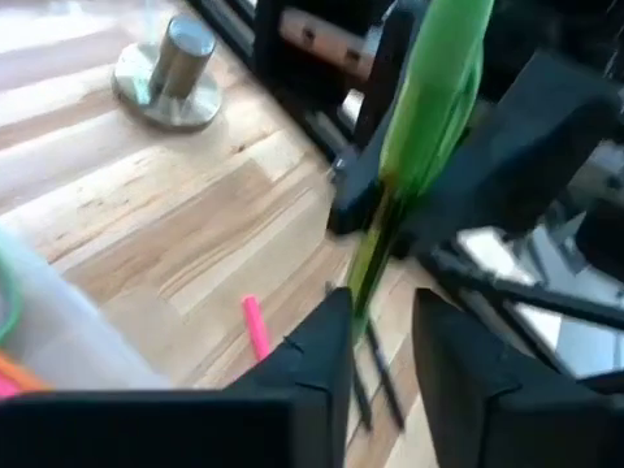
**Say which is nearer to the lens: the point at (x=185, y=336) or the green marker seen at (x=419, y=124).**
The green marker seen at (x=419, y=124) is nearer.

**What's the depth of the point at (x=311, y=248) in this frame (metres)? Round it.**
Somewhere near 0.44 metres.

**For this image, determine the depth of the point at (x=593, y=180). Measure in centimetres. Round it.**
Roughly 14 centimetres from the viewpoint.

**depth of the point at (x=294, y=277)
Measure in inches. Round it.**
Around 16 inches.

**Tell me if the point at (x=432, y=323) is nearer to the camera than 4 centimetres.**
no

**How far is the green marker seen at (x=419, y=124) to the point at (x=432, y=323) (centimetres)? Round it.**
About 4 centimetres apart.

